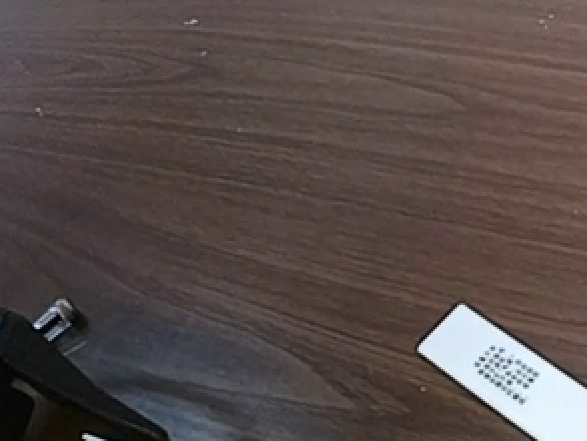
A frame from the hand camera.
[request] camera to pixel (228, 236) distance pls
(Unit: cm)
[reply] Approximately 35.7 centimetres.
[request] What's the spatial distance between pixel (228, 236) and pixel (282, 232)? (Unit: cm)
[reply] Approximately 3.0 centimetres.
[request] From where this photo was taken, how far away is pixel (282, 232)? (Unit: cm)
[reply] Approximately 34.8 centimetres.
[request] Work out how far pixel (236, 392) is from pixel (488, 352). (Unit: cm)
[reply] Approximately 11.1 centimetres.
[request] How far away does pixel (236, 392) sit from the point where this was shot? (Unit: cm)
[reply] Approximately 29.3 centimetres.
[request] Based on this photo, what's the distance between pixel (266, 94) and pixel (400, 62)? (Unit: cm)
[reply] Approximately 8.7 centimetres.
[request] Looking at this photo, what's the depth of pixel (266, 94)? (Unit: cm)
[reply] Approximately 43.1 centimetres.
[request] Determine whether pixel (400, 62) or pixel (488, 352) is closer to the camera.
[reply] Pixel (488, 352).
